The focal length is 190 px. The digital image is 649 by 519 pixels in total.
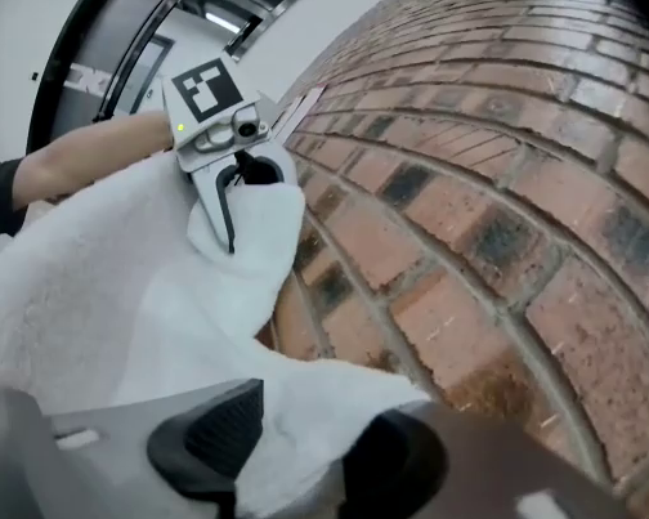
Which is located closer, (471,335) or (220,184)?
(471,335)

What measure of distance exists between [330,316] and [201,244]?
0.162 m

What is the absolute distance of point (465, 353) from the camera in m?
0.091

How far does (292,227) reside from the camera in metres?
0.217

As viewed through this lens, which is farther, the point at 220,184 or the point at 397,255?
the point at 220,184

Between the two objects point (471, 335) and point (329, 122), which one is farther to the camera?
point (329, 122)

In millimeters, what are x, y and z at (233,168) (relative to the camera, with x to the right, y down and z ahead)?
(-94, -101, 189)

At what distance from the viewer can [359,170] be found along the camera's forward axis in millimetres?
233

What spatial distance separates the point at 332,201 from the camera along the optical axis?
0.813 feet

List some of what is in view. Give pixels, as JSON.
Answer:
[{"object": "cloth", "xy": [102, 317]}]

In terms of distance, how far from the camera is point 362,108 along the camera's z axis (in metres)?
0.299

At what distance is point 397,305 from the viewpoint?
134 mm

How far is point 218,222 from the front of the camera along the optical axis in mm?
183

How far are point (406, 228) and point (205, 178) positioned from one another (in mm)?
195

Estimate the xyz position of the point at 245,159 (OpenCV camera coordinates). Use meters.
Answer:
(-0.088, -0.119, 0.205)

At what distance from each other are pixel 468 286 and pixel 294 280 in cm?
18.4

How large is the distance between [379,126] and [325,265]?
8.06 inches

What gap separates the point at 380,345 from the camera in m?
0.129
